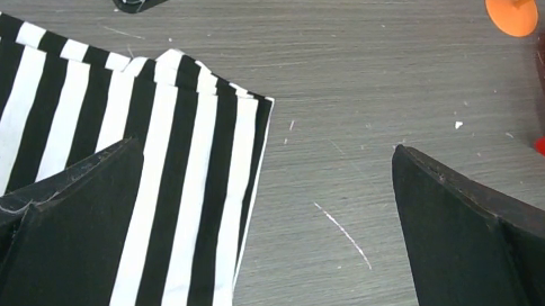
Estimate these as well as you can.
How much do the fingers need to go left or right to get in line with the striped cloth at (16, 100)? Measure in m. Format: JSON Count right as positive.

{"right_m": -0.205}

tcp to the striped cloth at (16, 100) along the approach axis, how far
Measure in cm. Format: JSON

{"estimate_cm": 14.1}

